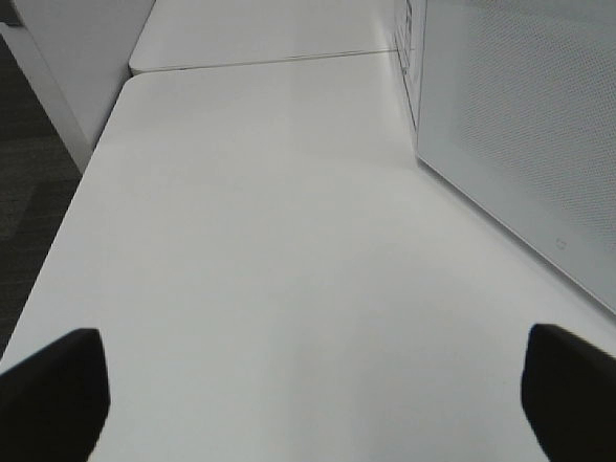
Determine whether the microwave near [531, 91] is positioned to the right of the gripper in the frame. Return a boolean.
True
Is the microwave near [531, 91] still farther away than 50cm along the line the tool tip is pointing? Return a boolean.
False
